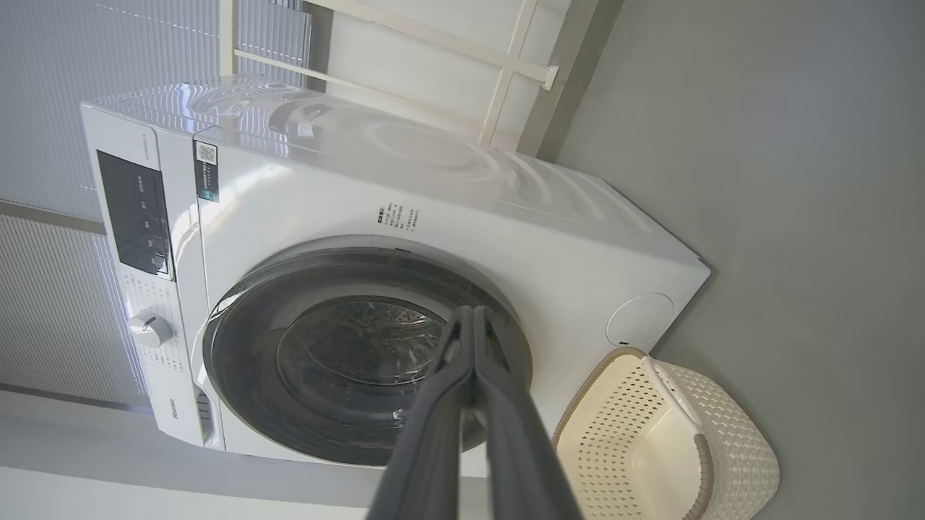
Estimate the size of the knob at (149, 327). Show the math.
Physical size ≈ 5.3 cm
Endpoints: (139, 312), (160, 344)
Size in pixels = √((160 − 139)² + (344 − 312)²) = 38 px
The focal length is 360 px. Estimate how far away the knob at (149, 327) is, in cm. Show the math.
Distance = focal length × physical size ÷ size in pixels = 360 × 5.3 ÷ 38 = 50.2 cm
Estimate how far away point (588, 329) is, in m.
0.525
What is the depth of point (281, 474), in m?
1.661
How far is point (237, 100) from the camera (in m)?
0.488
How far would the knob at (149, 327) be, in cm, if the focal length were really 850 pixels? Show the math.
Distance = focal length × physical size ÷ size in pixels = 850 × 5.3 ÷ 38 = 118.6 cm
